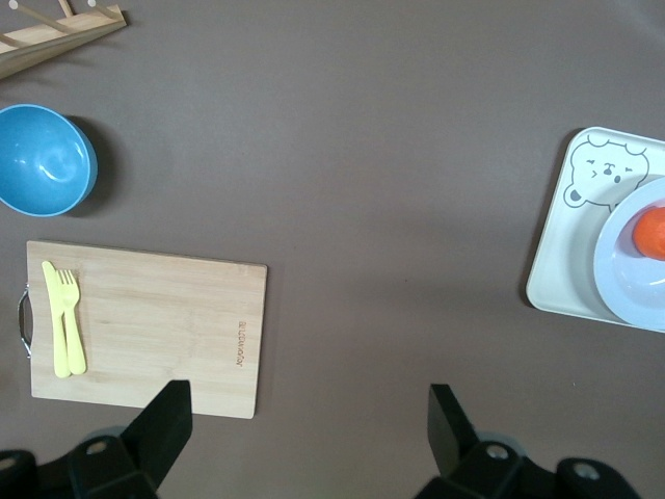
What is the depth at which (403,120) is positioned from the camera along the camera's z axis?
1.790ft

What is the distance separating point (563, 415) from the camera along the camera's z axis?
636 mm

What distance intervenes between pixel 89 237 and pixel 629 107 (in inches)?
30.42

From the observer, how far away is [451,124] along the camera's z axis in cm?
54.9

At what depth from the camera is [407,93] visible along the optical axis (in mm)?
539

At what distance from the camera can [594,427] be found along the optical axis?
0.641m

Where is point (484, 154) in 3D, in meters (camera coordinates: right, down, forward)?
(0.207, -0.139, 0.558)

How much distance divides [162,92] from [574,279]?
25.09 inches

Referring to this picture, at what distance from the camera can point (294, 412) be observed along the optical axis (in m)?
0.621

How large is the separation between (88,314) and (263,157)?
0.335m

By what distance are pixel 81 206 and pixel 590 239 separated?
0.727m

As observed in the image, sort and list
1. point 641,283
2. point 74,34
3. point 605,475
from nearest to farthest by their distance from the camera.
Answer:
point 605,475, point 74,34, point 641,283

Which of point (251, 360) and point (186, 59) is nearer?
point (186, 59)

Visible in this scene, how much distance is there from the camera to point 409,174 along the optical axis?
560 millimetres

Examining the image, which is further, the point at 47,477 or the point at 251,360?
the point at 251,360

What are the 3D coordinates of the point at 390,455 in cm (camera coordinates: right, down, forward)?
(8.7, 32.3, 64.1)

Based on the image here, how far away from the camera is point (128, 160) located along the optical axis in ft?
1.782

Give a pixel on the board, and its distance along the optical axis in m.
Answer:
(156,333), 0.578 m
